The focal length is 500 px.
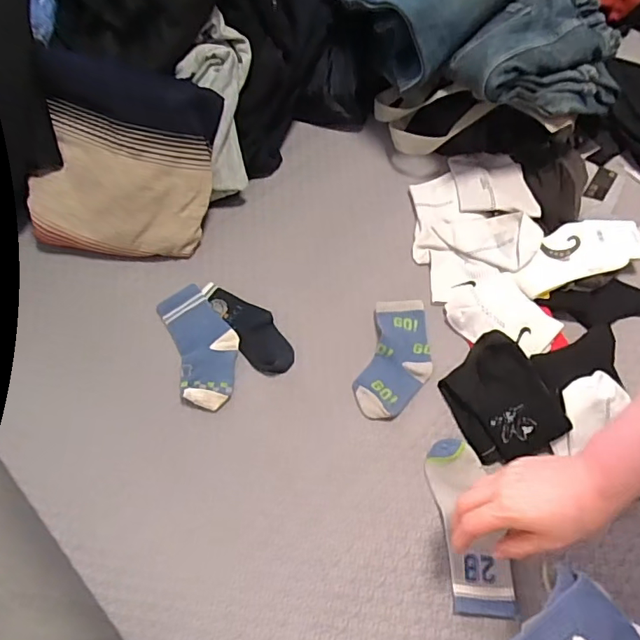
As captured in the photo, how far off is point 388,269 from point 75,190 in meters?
0.442

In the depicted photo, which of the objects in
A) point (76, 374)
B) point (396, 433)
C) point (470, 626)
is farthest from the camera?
point (76, 374)

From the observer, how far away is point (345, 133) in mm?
839

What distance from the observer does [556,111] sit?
0.663 m

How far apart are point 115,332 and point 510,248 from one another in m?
0.548

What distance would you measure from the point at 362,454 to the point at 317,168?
45.1 cm

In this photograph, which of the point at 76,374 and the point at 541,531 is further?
the point at 76,374

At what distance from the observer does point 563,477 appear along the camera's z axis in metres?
0.404

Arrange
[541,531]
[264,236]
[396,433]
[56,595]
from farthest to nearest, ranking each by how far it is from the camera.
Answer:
[56,595] > [264,236] > [396,433] > [541,531]

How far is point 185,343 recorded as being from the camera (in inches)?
25.11

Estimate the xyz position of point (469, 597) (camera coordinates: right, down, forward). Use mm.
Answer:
(150, 279, 504)

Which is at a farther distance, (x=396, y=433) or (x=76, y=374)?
(x=76, y=374)

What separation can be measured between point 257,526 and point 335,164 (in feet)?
1.779

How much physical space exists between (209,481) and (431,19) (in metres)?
0.645

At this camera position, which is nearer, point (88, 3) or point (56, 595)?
point (88, 3)

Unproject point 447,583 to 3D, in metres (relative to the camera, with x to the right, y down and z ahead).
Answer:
(0.129, 0.268, 0.510)

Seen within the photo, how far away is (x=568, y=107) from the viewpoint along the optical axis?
2.161 feet

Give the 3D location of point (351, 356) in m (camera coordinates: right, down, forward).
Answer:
(0.041, 0.048, 0.647)

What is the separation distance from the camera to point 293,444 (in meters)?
0.587

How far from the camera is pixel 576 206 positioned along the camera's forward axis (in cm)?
72.5

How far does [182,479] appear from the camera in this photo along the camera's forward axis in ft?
1.872

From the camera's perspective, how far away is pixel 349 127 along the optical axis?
840mm

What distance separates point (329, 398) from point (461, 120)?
447 mm
